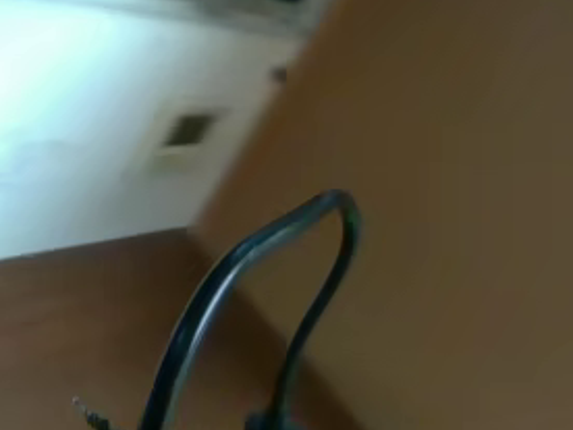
Q1. Guess how far the spot at pixel (542, 320) is from the lens. Give it in inches.
A1. around 34.5 in

Q2. Which object has the greater depth, the spot at pixel (75, 25) or the spot at pixel (165, 271)?
A2. the spot at pixel (165, 271)

Q3. Checking: how far is the spot at pixel (7, 399) from the spot at pixel (165, 271) (inches)?
A3. around 14.8 in

Q4. From the camera's point of view, which is nearer: the spot at pixel (7, 399) or the spot at pixel (293, 82)?
A4. the spot at pixel (7, 399)

Q5. Estimate depth: the spot at pixel (158, 239). Give it in inches.
A5. around 42.5 in

Q6. Is the spot at pixel (160, 90) less than 60 in away from where the picture was taken? Yes or no?
A6. yes

Q7. Compute the norm of the vector from the spot at pixel (293, 82) to the spot at pixel (75, 25). Give it in inches.
A7. around 17.2 in

